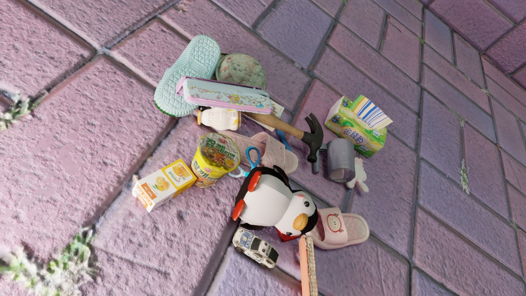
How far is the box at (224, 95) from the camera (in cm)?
89.4
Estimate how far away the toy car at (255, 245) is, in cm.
81.6
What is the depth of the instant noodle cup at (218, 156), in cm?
83.3
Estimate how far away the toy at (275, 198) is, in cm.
85.6
